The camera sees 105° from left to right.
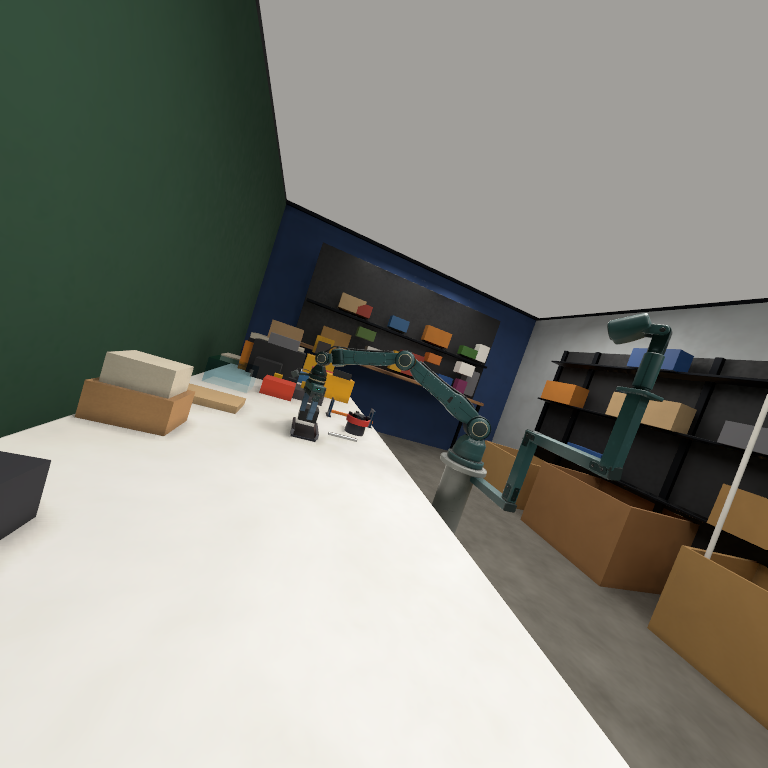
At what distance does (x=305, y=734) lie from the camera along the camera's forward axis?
294 millimetres

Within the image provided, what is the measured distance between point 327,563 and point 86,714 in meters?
0.322

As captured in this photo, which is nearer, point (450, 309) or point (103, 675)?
point (103, 675)

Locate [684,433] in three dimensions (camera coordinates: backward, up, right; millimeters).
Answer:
(-2904, -491, 2982)

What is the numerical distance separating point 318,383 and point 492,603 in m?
0.828

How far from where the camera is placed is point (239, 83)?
1.865 m

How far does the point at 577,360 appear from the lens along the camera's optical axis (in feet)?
14.329

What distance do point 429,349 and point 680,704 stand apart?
13.842ft

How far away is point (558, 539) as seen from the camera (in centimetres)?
288.7

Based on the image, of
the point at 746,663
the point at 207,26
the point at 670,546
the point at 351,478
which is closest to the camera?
the point at 351,478

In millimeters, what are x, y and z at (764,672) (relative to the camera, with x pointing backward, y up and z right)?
(-1606, -1583, 2087)

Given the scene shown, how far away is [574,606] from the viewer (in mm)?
2054

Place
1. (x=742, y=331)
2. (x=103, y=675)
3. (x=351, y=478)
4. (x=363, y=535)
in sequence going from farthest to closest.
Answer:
(x=742, y=331) → (x=351, y=478) → (x=363, y=535) → (x=103, y=675)

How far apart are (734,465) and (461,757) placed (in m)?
3.790

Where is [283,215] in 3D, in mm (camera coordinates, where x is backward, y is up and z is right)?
(-4384, 2524, -1505)

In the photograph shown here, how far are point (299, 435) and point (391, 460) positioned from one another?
402 millimetres

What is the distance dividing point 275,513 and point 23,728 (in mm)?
395

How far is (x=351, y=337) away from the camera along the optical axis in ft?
15.218

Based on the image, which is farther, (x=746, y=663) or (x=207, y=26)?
(x=746, y=663)

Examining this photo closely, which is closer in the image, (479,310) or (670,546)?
(670,546)

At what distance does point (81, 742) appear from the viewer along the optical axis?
24.3 cm

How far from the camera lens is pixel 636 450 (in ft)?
10.885

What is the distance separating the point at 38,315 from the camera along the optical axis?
1010 mm
